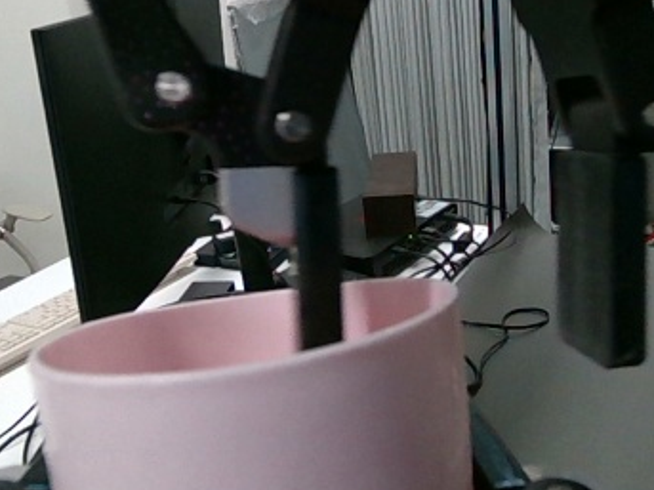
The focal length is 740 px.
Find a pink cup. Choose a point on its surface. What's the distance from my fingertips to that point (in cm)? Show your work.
Where the fingertips would meet: at (287, 447), depth ≈ 16.4 cm
Pink cup: at (241, 475), depth ≈ 9.3 cm
Ahead = object depth − fingertip depth = 9.3 − 16.4 = -7.1 cm
Right of the fingertips ≈ -0.1 cm
Down from the fingertips ≈ -2.3 cm
Distance = √(ahead² + right² + down²) = √((-7.1)² + (-0.1)² + (-2.3)²) = 7.5 cm
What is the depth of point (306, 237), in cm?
11.8
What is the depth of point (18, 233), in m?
2.186
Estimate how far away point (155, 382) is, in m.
0.092
